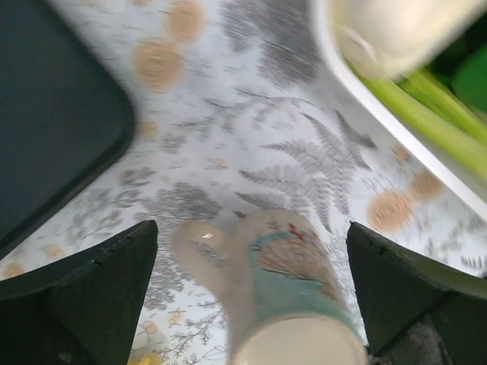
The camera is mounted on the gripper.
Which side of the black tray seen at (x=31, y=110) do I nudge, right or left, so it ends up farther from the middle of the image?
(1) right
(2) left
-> (1) right
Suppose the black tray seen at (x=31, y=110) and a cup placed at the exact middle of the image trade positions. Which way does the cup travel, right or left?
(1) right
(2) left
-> (2) left
